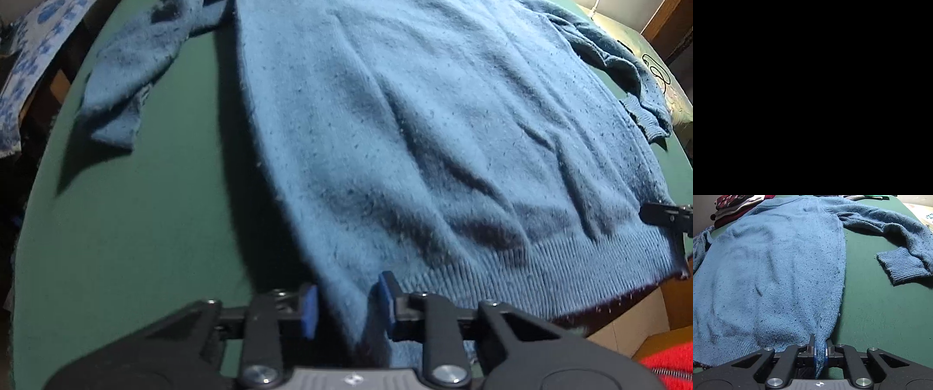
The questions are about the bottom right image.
Q1. Depth to the spot at pixel (906,257), please.
A1. approximately 21.3 cm

Q2. From the camera's viewpoint, is the spot at pixel (808,229) closer in than the spot at pixel (852,307)? (yes/no)
A2. no

Q3. What's the camera's distance to the spot at pixel (845,296)?
A3. approximately 20.3 cm

Q4. The spot at pixel (798,214) vs the spot at pixel (833,277): how much deeper into the scene is the first?
A4. approximately 16.3 cm

